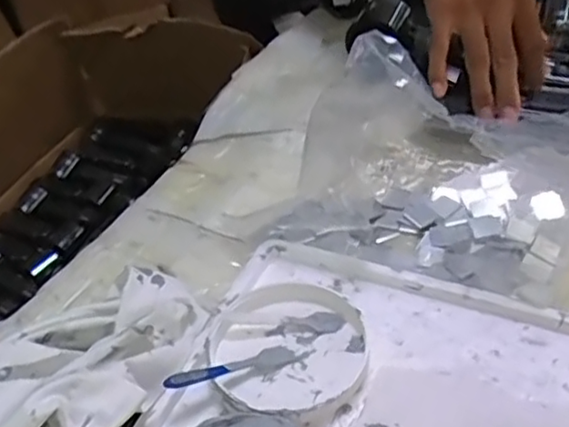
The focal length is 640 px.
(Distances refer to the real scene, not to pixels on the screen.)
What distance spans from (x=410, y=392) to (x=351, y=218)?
170 mm

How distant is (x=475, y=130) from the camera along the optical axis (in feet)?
1.60

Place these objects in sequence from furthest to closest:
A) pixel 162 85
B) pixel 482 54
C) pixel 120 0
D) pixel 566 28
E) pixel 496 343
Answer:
pixel 120 0 > pixel 162 85 > pixel 566 28 > pixel 482 54 > pixel 496 343

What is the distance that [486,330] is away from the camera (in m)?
0.40

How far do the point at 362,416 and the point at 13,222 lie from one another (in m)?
0.82

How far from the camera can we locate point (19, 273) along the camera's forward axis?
0.95m

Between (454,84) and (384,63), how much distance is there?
61mm

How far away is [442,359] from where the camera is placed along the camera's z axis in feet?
1.28

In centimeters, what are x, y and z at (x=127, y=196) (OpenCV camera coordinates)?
(-25.2, -2.8, 103.9)

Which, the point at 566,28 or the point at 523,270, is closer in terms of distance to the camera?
the point at 523,270

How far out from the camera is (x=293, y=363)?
39.8cm

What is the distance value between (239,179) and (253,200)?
3.3 centimetres

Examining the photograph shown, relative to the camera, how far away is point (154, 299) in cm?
43.3

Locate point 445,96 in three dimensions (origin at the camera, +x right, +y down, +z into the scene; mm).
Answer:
(130, -95, 515)

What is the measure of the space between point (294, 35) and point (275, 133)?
181mm

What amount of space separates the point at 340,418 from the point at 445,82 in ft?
0.91

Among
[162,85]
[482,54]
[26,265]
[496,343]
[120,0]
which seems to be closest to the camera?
[496,343]

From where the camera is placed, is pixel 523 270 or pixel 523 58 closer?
pixel 523 270

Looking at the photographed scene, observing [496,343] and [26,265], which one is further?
[26,265]

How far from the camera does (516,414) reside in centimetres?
35.6

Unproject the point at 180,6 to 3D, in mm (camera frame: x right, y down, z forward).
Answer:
(-280, -557, 1745)

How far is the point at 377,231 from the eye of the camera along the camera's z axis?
50.9cm

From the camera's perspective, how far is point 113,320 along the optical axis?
1.388 ft
